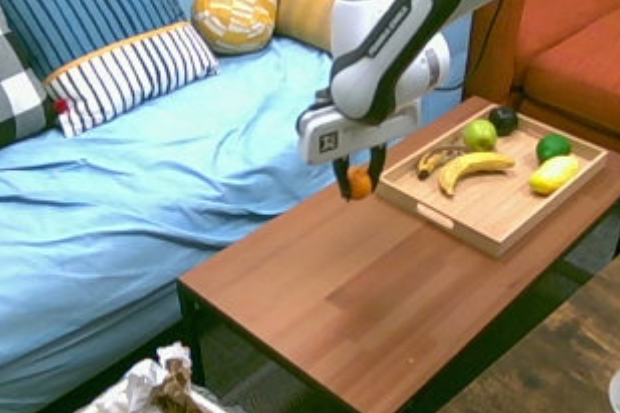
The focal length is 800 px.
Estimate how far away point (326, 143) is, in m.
1.169
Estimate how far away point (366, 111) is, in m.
0.999
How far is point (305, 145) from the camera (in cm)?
115.5
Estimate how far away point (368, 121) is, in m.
1.011
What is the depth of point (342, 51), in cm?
109.1
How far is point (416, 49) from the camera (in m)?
0.930
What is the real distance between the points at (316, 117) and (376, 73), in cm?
20.1
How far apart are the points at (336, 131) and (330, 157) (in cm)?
4.2
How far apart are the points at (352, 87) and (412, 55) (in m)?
0.095
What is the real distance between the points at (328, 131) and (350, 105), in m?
0.157
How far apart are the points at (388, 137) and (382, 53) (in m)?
0.285
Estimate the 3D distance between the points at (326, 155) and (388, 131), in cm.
10.9
